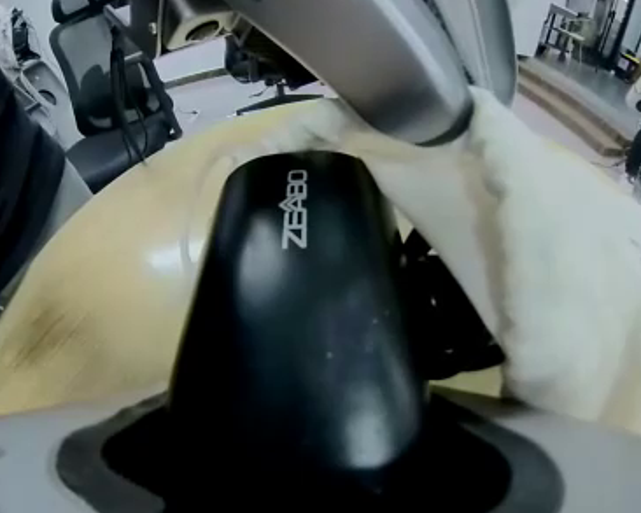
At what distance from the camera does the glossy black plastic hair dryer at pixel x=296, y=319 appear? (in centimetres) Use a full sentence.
The estimated depth of the glossy black plastic hair dryer at pixel x=296, y=319 from the camera is 9.0 centimetres.
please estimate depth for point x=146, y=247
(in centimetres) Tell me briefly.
The depth of point x=146, y=247 is 15.4 centimetres.
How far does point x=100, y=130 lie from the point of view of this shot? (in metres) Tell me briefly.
The distance from the camera to point x=100, y=130 is 0.920 metres.
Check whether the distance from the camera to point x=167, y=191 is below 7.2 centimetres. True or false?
false
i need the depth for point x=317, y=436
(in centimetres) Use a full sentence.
The estimated depth of point x=317, y=436 from the camera is 7.4 centimetres.
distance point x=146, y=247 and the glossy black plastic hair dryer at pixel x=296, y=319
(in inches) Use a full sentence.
The 3D distance between point x=146, y=247 and the glossy black plastic hair dryer at pixel x=296, y=319 comes to 5.0 inches.
